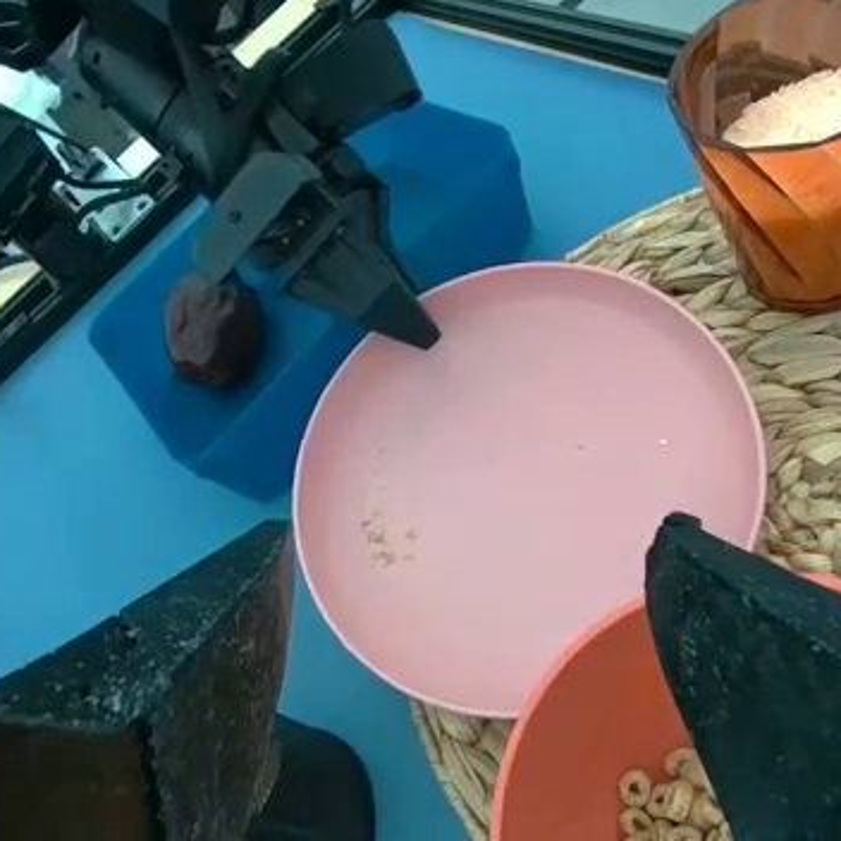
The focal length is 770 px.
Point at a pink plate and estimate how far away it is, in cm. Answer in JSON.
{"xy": [507, 447], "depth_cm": 36.6}
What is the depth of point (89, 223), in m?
0.678
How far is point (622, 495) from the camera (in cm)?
32.8
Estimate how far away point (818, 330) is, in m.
0.331
